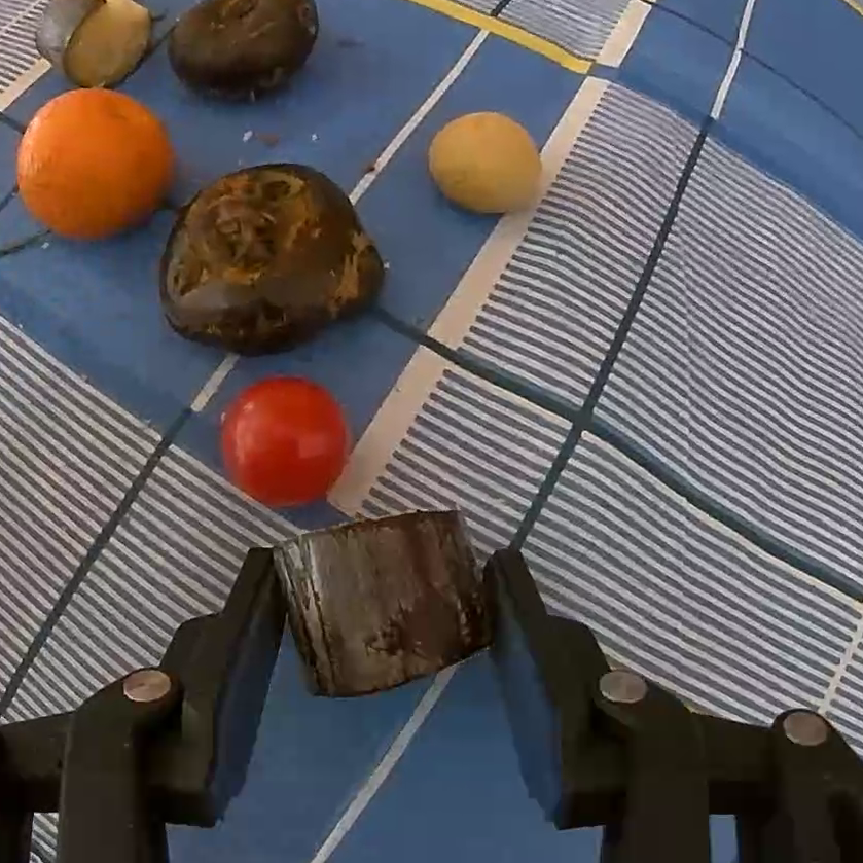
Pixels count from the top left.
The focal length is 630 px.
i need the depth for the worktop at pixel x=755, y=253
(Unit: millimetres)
around 152 mm
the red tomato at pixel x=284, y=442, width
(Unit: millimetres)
around 26 mm
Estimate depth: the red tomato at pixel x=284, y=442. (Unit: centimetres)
around 11.9 cm
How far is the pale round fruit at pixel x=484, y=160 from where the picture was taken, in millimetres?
around 143 mm
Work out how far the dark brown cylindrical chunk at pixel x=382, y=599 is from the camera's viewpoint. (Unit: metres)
around 0.098 m
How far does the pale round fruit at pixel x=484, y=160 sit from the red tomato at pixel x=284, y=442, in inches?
around 3.2 in
